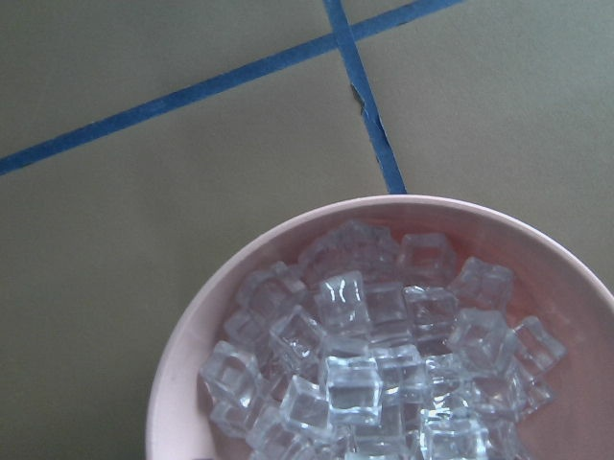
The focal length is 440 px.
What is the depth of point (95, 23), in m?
0.276
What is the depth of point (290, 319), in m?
0.213
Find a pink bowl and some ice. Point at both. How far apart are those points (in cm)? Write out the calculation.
Pink bowl: at (557, 289), depth ≈ 19.2 cm
Ice: at (427, 256), depth ≈ 21.9 cm
Gap in the image plane ≈ 5.1 cm
Depth gap = 21.9 - 19.2 = 2.7 cm
Total distance = √(gap in the image plane² + depth gap²) = √(5.1² + 2.7²) = 5.8 cm
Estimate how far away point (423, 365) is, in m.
0.207
